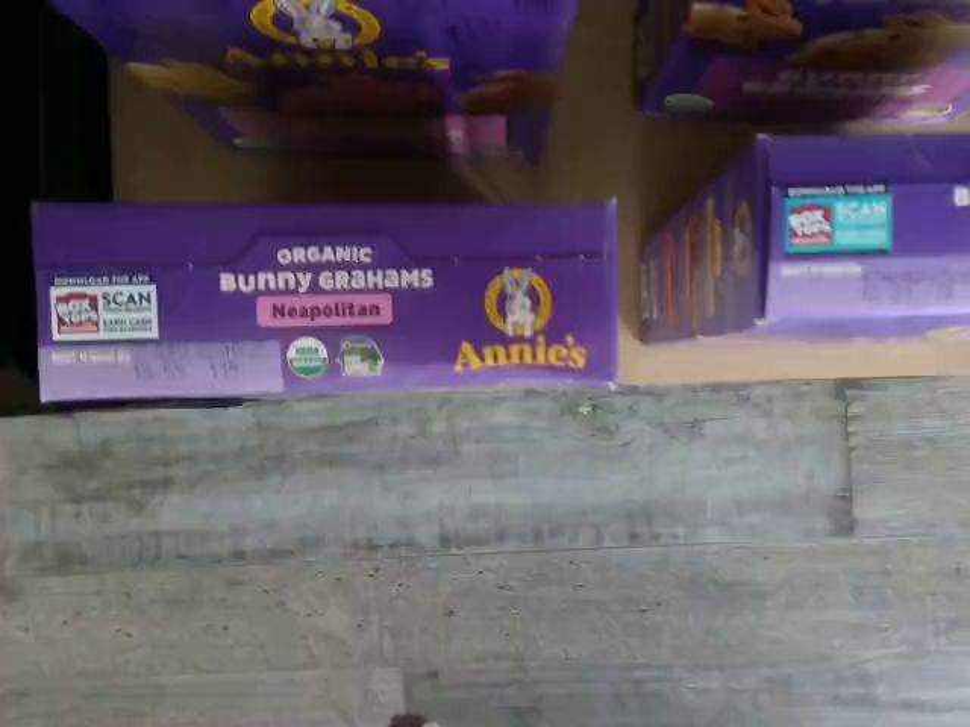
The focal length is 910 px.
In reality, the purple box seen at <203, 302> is 4.3 cm wide.
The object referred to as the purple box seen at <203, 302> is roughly 13.4 cm long.
